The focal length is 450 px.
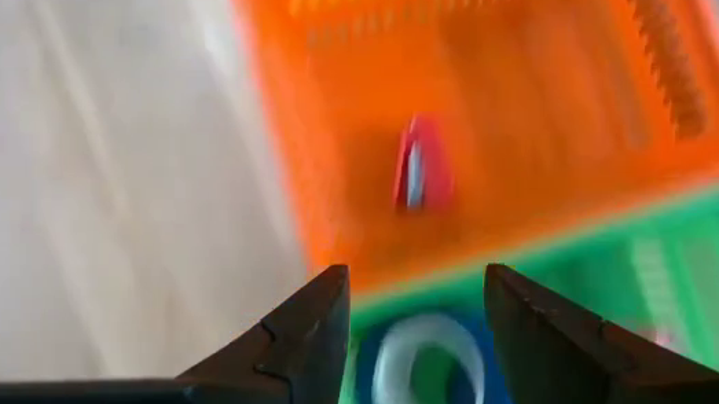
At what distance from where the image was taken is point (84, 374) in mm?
195

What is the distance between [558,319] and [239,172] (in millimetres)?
157

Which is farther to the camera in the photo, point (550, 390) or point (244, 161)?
point (244, 161)

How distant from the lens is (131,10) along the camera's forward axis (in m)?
0.206

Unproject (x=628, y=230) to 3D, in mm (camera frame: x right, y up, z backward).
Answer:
(88, -9, -139)

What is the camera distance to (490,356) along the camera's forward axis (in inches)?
5.82

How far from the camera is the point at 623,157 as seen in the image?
0.622 ft

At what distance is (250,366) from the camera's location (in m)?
0.061

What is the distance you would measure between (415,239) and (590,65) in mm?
111

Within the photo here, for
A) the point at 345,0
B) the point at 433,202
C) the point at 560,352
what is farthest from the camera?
the point at 433,202

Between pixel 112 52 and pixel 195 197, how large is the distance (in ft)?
0.250

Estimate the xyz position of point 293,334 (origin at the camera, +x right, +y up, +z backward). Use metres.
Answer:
(-0.010, -0.021, -0.070)

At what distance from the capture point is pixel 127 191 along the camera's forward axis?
0.658ft

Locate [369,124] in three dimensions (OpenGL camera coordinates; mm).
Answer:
(5, 35, -198)

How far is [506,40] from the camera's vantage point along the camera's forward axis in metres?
0.198

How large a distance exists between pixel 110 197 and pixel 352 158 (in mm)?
108

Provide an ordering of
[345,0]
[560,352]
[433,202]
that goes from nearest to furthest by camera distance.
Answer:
[560,352], [345,0], [433,202]

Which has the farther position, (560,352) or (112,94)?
(112,94)

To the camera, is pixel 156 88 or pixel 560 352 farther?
pixel 156 88

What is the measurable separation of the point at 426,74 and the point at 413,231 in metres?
0.071

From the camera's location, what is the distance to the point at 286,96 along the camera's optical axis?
0.151 meters

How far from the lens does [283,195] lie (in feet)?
0.651

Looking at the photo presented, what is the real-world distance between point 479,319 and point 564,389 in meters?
0.085
